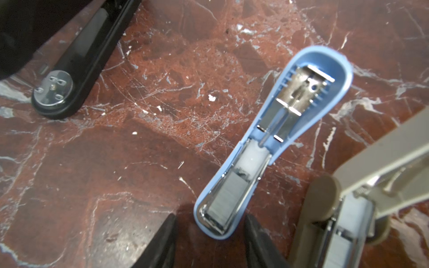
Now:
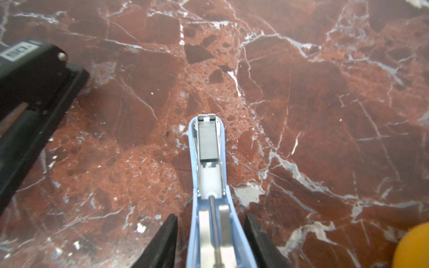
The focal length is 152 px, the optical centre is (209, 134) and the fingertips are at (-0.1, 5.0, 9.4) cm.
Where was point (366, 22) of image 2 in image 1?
out of view
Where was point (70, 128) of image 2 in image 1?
[140, 26]
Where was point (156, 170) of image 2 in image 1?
[220, 58]
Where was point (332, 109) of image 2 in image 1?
[380, 14]
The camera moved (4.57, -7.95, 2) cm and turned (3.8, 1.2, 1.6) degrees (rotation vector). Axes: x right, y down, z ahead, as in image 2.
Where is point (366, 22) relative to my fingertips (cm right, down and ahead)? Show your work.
In image 1: out of view, so can't triangulate
Depth: about 16.6 cm
Right of the camera: about 17.2 cm
Down from the camera: about -11.6 cm
Offset = (right, down, depth) - fingertips = (17.2, -11.6, 16.6) - (-0.1, 5.0, 9.4) = (17.3, -16.6, 7.2) cm
If I closed now, would that point be between the fingertips? no
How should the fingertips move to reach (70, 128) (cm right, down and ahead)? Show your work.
In image 1: (140, 26)
Lens distortion: small
Corrected for the turn = (140, 26) rotated by (-3.8, -1.2, -1.6) degrees = (136, 41)
Parallax in y = 41 - 128 = -87 px
Pixels from centre = 41 - 134 = -93 px
Depth = (focal length * move down - pixels from centre * move ahead) / parallax = (152 * (-7.95) - (-93) * 2) / (-87) = (-1208.4 - (-186)) / (-87) = -1022.4 / (-87) = 11.8 cm
Right of the camera = (x - centre x) * depth / focal length = (70 - 209) * 11.8 / 152 = -10.8 cm
Down from the camera = (y - centre y) * depth / focal length = (128 - 134) * 11.8 / 152 = -0.5 cm
Offset = (right, down, depth) - fingertips = (-10.8, -0.5, 11.8) - (-0.1, 5.0, 9.4) = (-10.7, -5.5, 2.4) cm
If I closed now, would that point be between the fingertips? no
